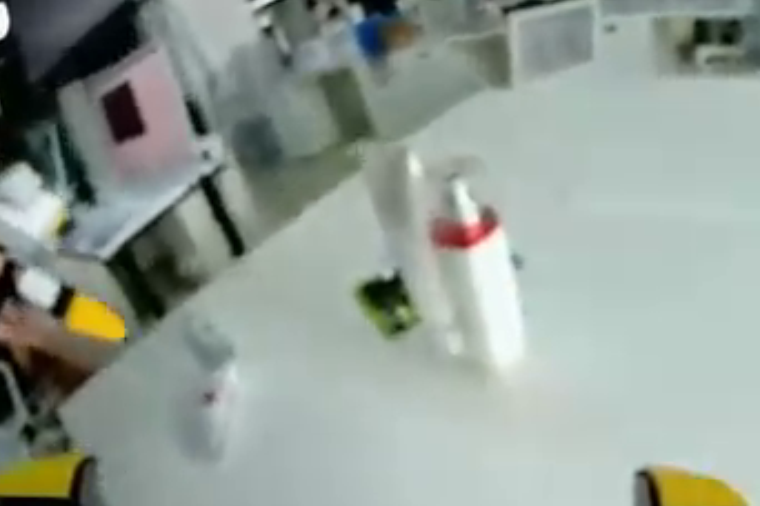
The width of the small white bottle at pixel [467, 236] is 4.9cm.
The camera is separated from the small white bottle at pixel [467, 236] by 29.6cm.
